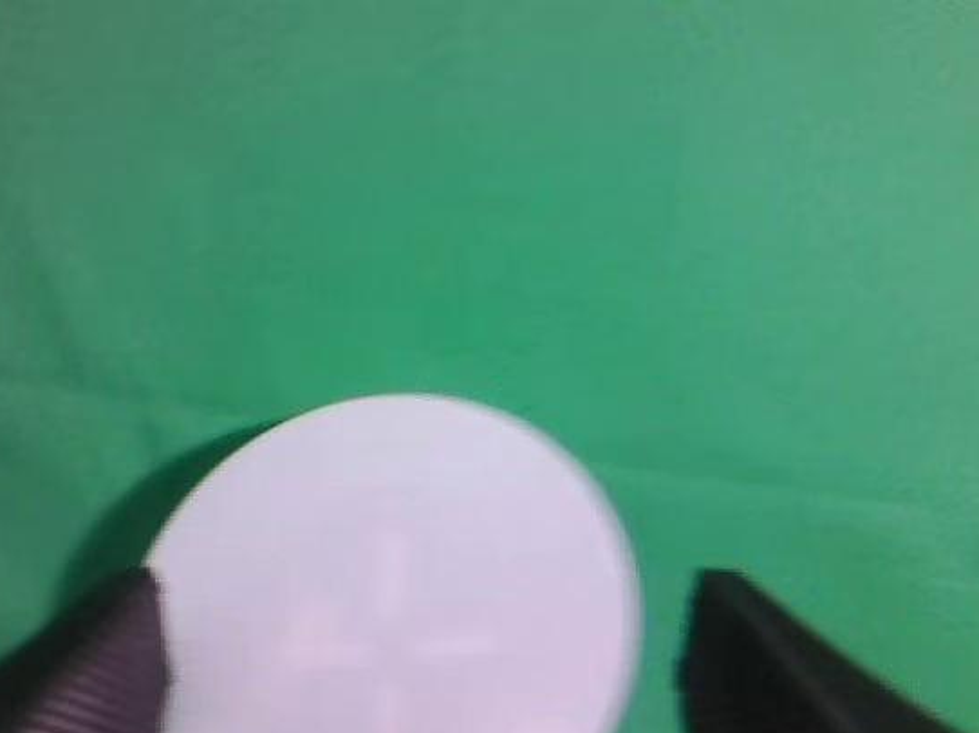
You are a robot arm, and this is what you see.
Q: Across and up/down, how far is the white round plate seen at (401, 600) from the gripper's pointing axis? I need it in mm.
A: You'd move 6 millimetres left and 50 millimetres down.
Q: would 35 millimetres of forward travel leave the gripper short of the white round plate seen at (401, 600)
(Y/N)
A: Y
